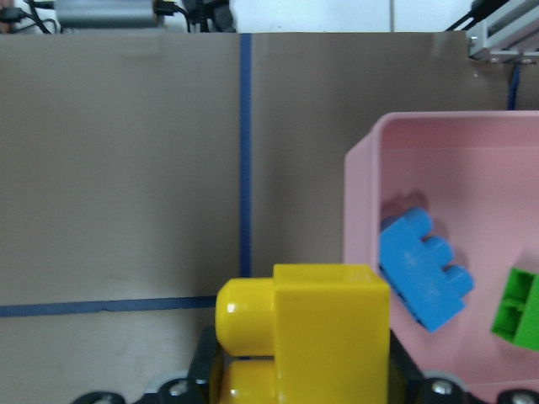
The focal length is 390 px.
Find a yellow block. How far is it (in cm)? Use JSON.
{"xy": [317, 317], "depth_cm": 12.7}
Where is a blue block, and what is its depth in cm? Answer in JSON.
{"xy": [414, 261], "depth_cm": 29.3}
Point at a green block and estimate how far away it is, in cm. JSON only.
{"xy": [515, 324], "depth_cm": 33.5}
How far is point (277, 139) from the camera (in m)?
0.331
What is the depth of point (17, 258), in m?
0.318
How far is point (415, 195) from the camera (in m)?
0.341
